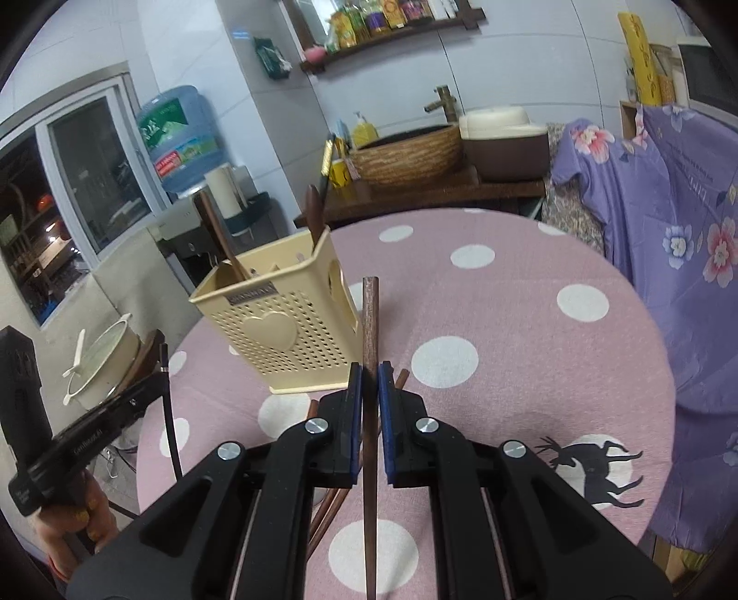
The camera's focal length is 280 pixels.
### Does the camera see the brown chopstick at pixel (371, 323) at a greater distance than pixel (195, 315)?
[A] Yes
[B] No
B

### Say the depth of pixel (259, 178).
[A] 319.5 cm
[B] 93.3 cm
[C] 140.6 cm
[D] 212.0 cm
B

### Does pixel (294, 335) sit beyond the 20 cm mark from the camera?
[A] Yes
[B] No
A

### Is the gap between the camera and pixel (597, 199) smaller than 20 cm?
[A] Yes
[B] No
B

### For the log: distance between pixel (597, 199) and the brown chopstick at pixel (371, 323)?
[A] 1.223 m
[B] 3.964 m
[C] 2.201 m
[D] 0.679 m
D

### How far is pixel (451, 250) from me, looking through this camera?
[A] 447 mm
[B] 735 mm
A

